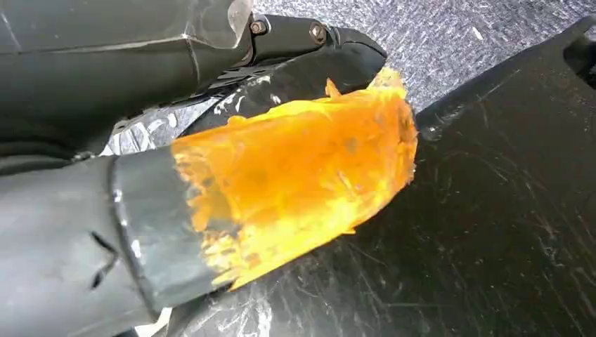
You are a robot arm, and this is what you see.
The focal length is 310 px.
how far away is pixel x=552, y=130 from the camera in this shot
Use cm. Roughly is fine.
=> roughly 8 cm
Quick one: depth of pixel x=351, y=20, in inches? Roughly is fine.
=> roughly 26 in
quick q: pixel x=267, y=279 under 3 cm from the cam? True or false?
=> false
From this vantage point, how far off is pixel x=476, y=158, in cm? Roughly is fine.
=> roughly 7 cm
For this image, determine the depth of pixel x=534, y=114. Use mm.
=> roughly 81 mm
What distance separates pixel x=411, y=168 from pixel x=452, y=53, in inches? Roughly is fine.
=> roughly 24 in
